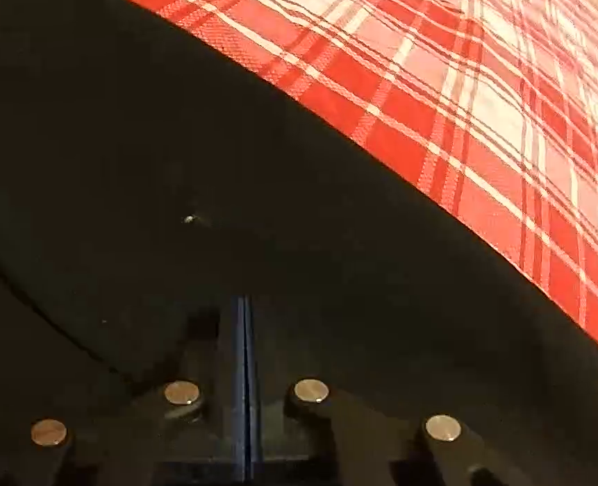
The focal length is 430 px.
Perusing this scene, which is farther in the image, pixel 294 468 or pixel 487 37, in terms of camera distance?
pixel 487 37

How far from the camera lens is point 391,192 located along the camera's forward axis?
6.57 inches

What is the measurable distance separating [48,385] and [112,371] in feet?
0.059

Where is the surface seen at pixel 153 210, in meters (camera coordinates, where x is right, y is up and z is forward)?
(-0.045, 0.010, 0.128)

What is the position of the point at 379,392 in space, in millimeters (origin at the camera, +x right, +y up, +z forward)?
(27, -48, 130)

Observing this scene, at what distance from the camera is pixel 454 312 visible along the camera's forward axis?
15.2 centimetres

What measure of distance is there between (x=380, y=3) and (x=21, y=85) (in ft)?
0.858

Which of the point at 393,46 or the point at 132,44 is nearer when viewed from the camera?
the point at 132,44

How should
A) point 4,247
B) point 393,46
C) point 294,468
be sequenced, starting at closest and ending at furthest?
point 294,468 < point 4,247 < point 393,46

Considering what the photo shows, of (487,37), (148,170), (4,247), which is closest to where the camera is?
(4,247)

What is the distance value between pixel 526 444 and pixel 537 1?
68.4cm

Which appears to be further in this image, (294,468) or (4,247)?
(4,247)

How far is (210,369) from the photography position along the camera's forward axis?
0.088m

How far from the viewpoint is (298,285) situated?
0.136 meters

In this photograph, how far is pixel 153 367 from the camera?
0.108 meters

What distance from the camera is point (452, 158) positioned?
0.215 meters

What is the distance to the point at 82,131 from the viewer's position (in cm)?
12.8

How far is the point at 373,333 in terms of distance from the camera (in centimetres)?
13.8

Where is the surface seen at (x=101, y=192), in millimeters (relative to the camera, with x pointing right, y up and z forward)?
(-61, 15, 123)

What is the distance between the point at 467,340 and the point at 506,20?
40.0cm

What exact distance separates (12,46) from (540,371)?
0.259m

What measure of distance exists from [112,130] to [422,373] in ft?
0.445

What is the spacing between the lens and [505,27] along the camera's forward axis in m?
0.372
